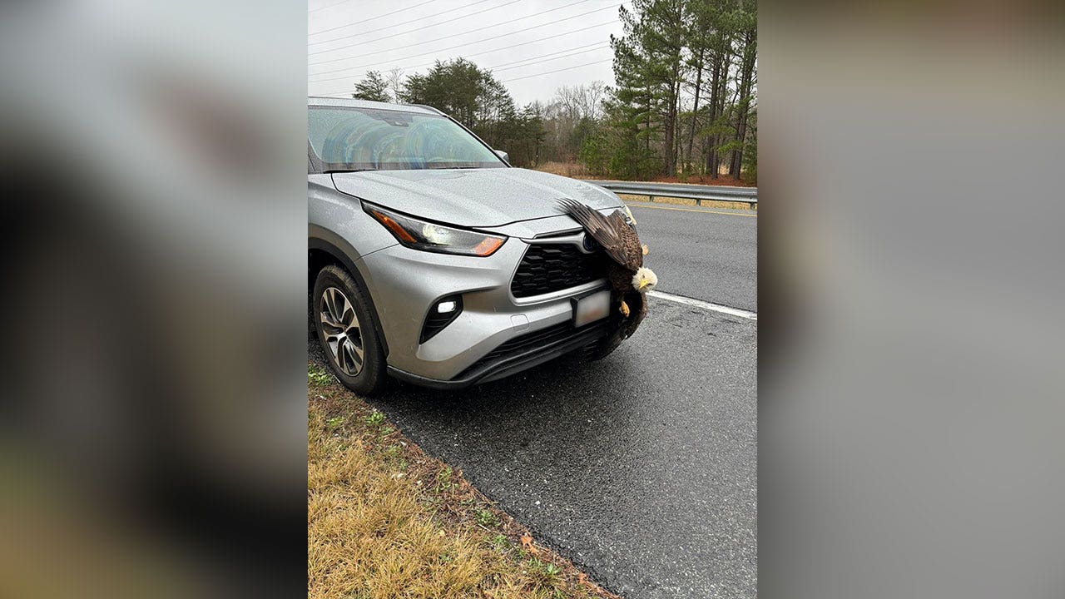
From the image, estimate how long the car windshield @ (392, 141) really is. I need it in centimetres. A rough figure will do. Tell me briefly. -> At full length, the car windshield @ (392, 141) measures close to 142 centimetres.
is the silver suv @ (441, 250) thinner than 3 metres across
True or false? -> True.
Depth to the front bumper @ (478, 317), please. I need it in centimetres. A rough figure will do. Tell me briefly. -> Looking through the camera, the front bumper @ (478, 317) is about 319 centimetres away.
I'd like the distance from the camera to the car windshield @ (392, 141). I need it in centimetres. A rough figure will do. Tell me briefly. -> Measured from the camera, the car windshield @ (392, 141) is 437 centimetres away.
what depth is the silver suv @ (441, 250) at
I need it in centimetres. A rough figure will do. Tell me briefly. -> The distance from the camera to the silver suv @ (441, 250) is 320 centimetres.
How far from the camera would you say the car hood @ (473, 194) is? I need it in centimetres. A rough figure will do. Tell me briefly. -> In camera coordinates, the car hood @ (473, 194) has a depth of 356 centimetres.
